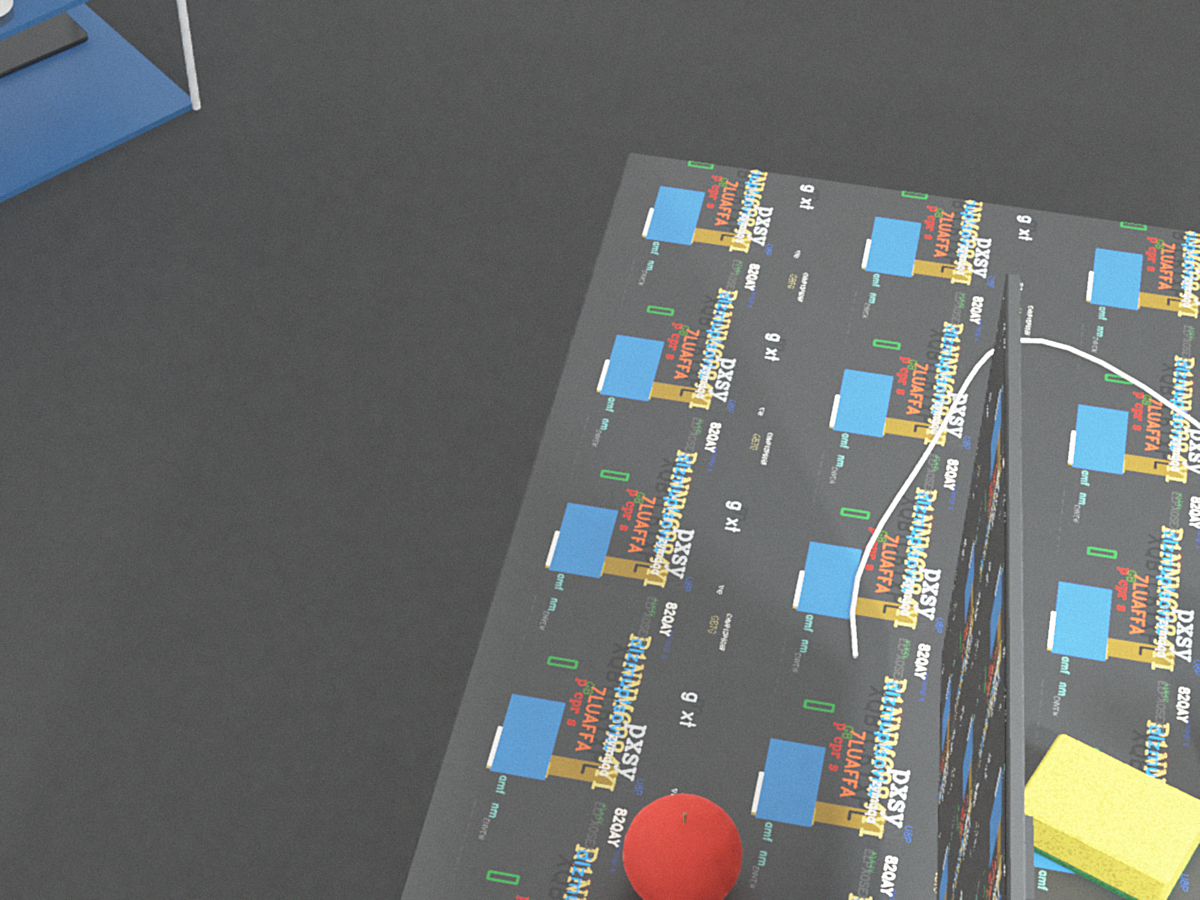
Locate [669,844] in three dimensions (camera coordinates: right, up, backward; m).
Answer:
(0.045, -0.256, -1.634)

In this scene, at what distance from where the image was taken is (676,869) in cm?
163.1

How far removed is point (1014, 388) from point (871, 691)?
46.2 cm

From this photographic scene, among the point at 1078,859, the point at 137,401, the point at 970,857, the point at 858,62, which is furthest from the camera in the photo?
the point at 858,62

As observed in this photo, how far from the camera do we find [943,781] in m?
1.608

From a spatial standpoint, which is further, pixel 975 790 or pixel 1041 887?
pixel 1041 887

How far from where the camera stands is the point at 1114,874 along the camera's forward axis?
1679 millimetres

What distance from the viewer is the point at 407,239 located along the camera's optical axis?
10.153ft

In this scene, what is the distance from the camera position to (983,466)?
1503mm

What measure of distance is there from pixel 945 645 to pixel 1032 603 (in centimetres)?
19.8

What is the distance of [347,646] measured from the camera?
8.731 feet

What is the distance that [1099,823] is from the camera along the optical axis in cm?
168.3

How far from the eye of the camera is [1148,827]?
1.681 meters

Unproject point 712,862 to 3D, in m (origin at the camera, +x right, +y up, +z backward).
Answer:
(0.073, -0.268, -1.635)

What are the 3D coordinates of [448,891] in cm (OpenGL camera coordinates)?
(-10.2, -29.7, -169.1)

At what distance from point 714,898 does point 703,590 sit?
0.293 m

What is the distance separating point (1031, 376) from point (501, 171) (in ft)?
4.211

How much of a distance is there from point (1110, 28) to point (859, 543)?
169.0 centimetres

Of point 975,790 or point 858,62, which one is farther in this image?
point 858,62

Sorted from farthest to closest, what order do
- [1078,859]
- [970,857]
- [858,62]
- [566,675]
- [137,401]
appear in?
[858,62]
[137,401]
[566,675]
[1078,859]
[970,857]

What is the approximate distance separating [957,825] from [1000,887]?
0.888ft

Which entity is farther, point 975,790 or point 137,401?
point 137,401

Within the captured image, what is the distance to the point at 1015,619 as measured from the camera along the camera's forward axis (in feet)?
4.214
